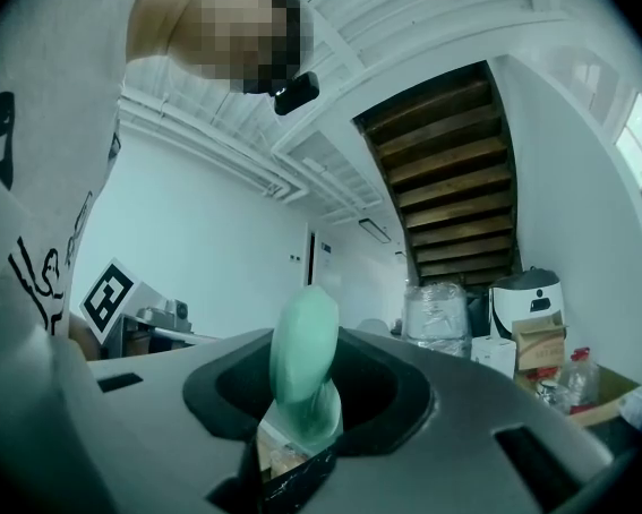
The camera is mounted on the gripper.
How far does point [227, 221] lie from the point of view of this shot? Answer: 1.650 m
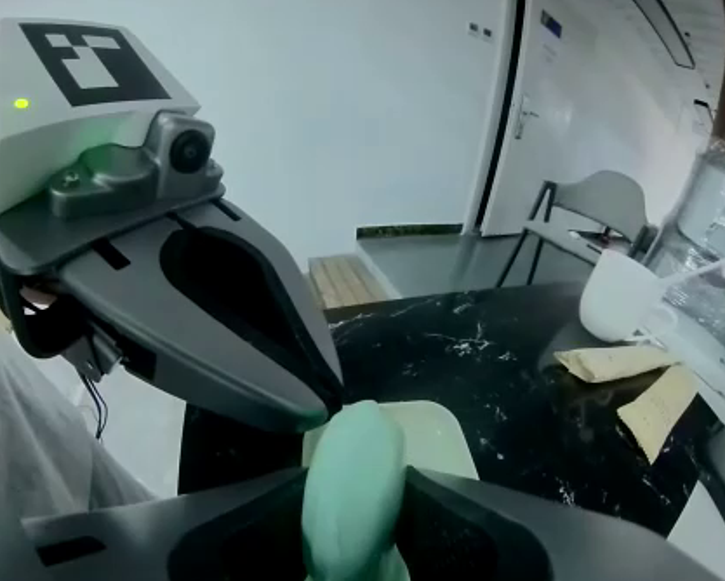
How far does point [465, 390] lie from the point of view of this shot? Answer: 0.164 m
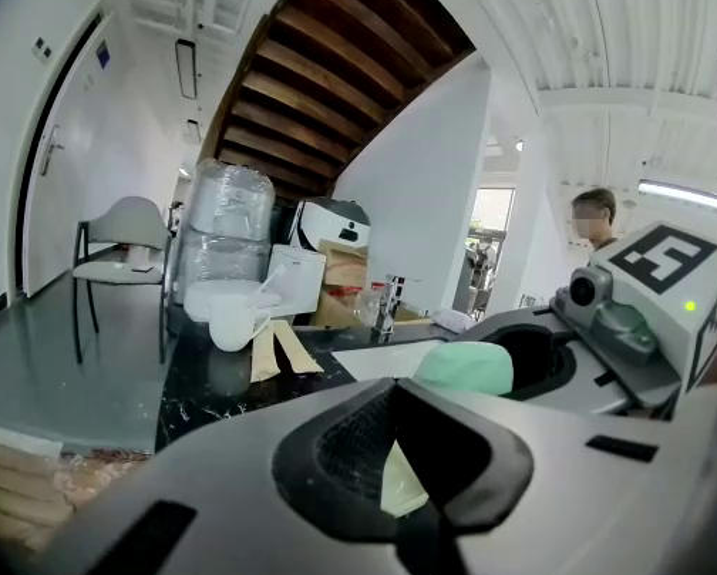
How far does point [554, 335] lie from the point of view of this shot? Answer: 0.102 m
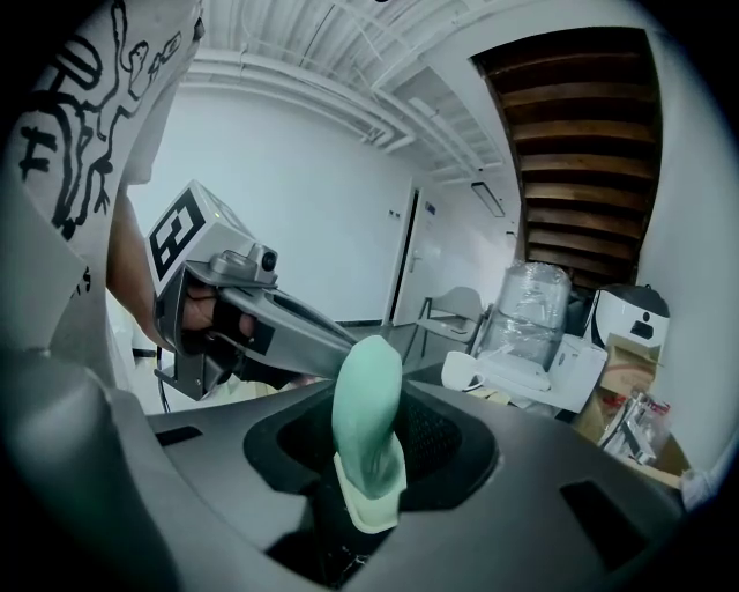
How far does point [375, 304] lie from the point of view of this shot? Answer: 2.319 m
